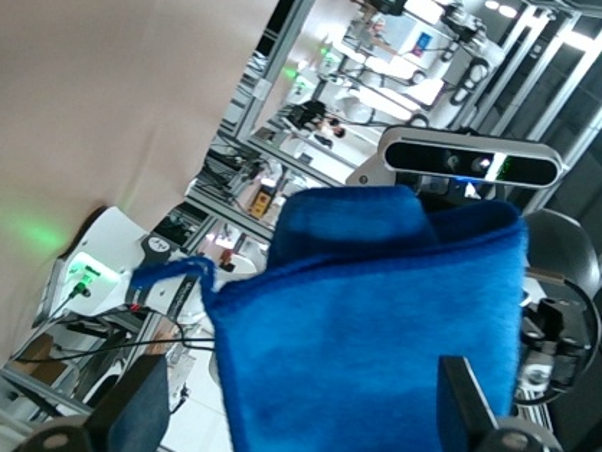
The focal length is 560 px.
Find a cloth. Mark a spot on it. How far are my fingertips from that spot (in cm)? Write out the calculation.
Where the fingertips would meet: at (302, 397), depth ≈ 16.4 cm
Cloth: at (376, 287), depth ≈ 19.6 cm
Ahead = object depth - fingertip depth = 19.6 - 16.4 = 3.2 cm
Right of the fingertips ≈ 2.4 cm
Down from the fingertips ≈ -2.7 cm
Total distance = √(ahead² + right² + down²) = √(3.2² + 2.4² + (-2.7)²) = 4.8 cm
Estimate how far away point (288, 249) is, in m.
0.202
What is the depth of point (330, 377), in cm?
19.8
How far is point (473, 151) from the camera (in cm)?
35.7
